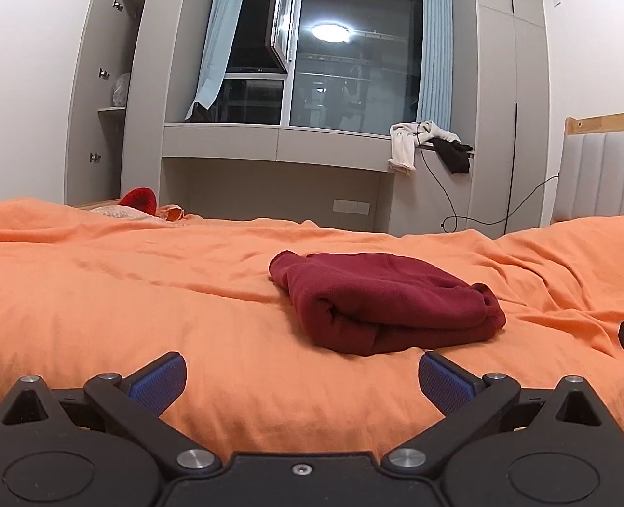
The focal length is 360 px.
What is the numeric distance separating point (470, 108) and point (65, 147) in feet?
8.182

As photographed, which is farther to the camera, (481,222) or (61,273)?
(481,222)

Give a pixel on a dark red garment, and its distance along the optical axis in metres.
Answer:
(385, 301), 0.312 metres

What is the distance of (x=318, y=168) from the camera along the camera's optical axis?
2.559 meters

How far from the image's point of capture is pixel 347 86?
2718mm

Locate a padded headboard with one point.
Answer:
(620, 171)

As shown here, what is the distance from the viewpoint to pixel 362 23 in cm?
258.2

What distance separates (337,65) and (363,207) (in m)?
1.221

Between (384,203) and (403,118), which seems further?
(403,118)

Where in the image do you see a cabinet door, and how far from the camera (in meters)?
[90,90], 1.810 meters

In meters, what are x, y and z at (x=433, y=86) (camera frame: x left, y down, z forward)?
(-0.883, -1.213, 2.325)

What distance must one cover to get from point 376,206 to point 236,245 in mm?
2034

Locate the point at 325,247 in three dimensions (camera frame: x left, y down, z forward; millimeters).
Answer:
(-27, -11, 730)

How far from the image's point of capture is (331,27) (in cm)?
258.1

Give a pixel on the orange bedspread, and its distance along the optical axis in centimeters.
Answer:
(105, 283), 36.0 centimeters

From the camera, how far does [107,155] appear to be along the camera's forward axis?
2137 millimetres

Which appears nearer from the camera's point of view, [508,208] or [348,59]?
[508,208]

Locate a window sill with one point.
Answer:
(279, 143)

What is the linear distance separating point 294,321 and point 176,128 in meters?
1.978

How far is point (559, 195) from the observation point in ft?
4.872

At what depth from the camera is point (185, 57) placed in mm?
2014

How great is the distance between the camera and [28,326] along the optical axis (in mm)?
223
